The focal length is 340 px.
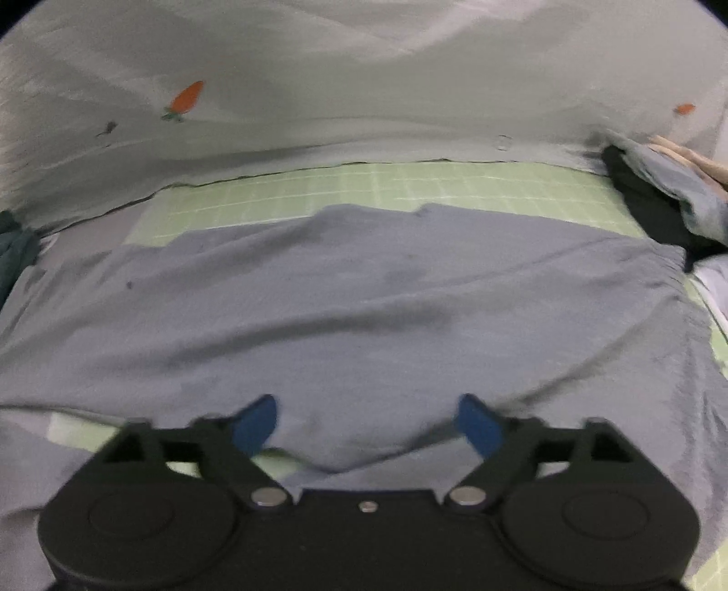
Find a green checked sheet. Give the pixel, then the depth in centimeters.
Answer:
(364, 186), 37.5 centimeters

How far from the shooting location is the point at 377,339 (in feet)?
0.78

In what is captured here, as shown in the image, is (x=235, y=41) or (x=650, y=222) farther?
(x=650, y=222)

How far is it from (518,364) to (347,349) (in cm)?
12.1

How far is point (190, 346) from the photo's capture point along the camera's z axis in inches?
9.12

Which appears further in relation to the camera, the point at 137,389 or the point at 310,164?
the point at 310,164

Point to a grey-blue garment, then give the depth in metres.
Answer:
(364, 309), 0.254 metres

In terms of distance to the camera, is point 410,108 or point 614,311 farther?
point 410,108

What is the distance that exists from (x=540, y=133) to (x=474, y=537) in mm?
538

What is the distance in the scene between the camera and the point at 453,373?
220mm

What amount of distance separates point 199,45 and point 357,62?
0.18 meters

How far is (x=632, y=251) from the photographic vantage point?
31.3 centimetres

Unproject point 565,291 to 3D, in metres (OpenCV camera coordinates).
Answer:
(0.172, -0.017, 0.269)

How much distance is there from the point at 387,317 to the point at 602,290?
21.0cm

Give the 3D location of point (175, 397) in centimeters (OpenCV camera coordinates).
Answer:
(-13.7, 6.0, 20.4)

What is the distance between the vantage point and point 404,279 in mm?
275

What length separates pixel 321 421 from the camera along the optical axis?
0.20 m

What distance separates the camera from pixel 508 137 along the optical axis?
422 mm

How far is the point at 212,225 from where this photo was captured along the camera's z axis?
333 mm
